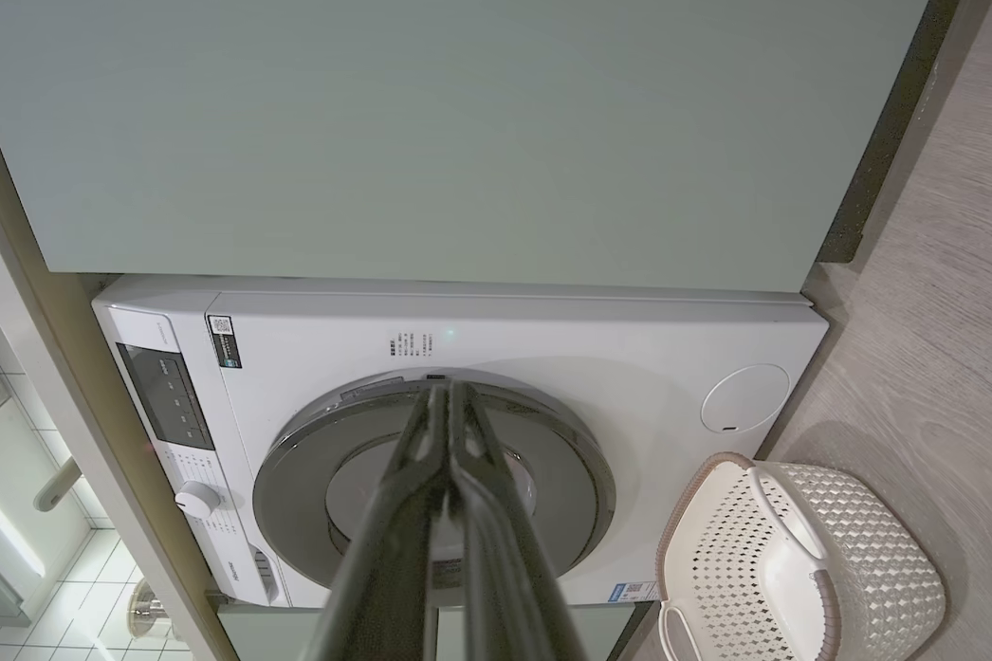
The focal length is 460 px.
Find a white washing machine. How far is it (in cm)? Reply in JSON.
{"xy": [633, 380], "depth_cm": 54.3}
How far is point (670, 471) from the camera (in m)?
0.634
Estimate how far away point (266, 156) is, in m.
0.400
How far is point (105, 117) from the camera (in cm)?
38.4
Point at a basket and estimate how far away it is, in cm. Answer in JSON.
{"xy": [822, 577], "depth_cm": 37.5}
